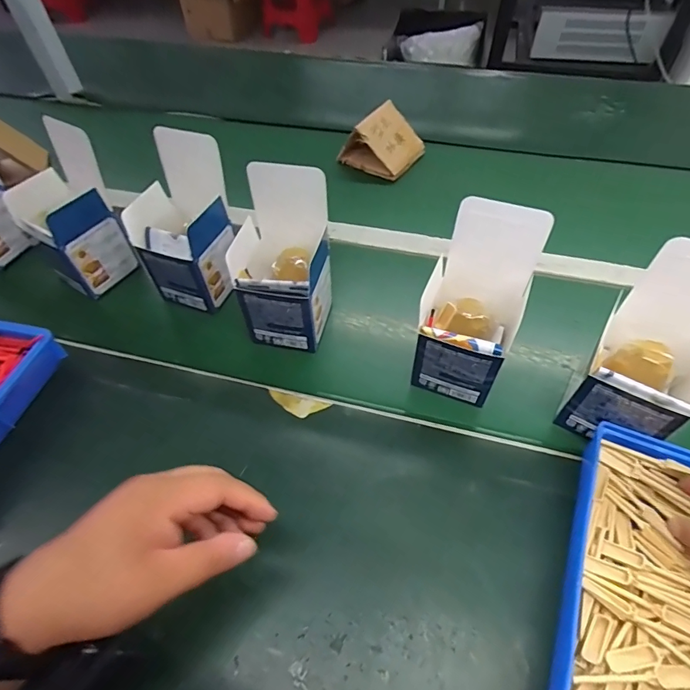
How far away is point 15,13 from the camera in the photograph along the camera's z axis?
849mm

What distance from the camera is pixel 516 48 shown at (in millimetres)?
2036

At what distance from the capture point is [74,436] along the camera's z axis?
433 mm

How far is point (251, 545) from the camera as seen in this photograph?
11.19 inches

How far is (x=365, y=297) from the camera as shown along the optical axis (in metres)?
0.658

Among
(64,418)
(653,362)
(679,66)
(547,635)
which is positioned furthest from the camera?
(679,66)

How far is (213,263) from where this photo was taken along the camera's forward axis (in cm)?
51.3

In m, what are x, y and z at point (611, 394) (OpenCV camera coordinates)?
(0.235, 0.044, 0.379)

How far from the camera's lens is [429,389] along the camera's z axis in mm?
470

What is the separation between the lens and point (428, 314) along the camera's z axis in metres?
0.418

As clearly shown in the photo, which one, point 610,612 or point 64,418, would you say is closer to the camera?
point 610,612

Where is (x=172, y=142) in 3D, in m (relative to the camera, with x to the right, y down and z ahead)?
(-0.190, -0.223, 0.475)

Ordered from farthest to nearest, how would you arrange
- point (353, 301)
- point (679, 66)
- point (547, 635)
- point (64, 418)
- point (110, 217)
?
point (679, 66)
point (353, 301)
point (110, 217)
point (64, 418)
point (547, 635)

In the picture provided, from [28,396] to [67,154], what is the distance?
1.054ft

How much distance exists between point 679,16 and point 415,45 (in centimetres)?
118.1

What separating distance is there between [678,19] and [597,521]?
2152 mm

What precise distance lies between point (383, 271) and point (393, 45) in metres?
2.240

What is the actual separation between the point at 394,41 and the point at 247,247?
2.401 metres

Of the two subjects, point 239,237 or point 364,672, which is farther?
point 239,237

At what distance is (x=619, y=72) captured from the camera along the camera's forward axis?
1792 millimetres

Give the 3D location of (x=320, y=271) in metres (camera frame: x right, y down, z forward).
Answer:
(-0.027, -0.079, 0.460)

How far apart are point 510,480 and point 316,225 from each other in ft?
1.050

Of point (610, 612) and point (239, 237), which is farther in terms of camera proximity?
point (239, 237)
